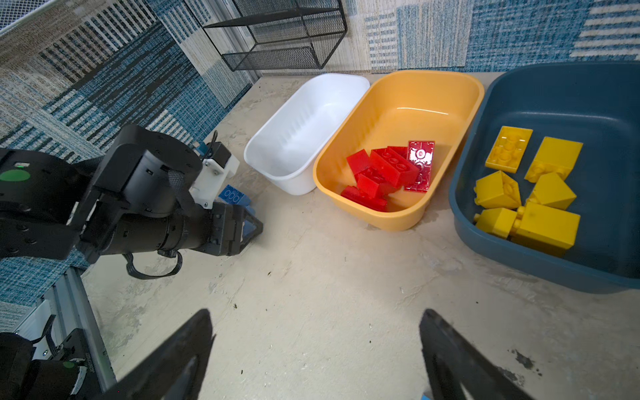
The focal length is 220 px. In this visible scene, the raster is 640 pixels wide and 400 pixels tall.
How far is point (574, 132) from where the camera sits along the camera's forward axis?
283 millimetres

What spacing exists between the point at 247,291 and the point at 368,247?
0.19 meters

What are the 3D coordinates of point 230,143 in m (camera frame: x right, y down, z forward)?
(-0.226, -0.132, 0.593)

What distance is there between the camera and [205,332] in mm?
88

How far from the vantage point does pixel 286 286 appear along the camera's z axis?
32.0 cm

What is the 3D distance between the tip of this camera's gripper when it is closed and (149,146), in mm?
199

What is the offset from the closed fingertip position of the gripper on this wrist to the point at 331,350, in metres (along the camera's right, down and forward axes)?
(0.019, 0.114, 0.163)

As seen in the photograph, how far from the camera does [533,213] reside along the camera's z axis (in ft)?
0.74

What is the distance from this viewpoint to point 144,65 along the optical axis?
0.57m

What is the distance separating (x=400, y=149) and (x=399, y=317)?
0.692ft

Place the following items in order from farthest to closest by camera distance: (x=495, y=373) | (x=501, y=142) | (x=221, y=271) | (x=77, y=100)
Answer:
(x=77, y=100), (x=221, y=271), (x=501, y=142), (x=495, y=373)

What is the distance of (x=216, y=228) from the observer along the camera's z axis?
30.0 centimetres

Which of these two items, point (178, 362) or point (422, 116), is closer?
point (178, 362)

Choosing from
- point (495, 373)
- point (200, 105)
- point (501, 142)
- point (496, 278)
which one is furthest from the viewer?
point (200, 105)

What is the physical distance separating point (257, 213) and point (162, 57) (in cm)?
50.8

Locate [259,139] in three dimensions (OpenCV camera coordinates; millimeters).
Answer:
(-112, -106, 443)

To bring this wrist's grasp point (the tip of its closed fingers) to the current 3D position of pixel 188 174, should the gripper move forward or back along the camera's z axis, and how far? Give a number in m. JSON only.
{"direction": "forward", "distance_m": 0.115}

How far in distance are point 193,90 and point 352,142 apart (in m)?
0.56

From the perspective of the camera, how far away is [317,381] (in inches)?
9.74

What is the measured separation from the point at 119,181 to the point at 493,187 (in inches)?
14.90

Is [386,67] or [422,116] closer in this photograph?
[422,116]

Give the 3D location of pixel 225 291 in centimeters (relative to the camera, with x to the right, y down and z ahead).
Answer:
(-14.2, 13.8, 35.2)

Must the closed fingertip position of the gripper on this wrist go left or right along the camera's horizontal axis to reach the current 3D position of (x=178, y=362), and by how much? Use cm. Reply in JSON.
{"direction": "left", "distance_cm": 4.3}

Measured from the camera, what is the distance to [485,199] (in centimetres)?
26.1

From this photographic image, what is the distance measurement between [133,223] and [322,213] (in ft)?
0.78

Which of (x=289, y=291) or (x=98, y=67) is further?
(x=98, y=67)

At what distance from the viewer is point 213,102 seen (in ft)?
2.38
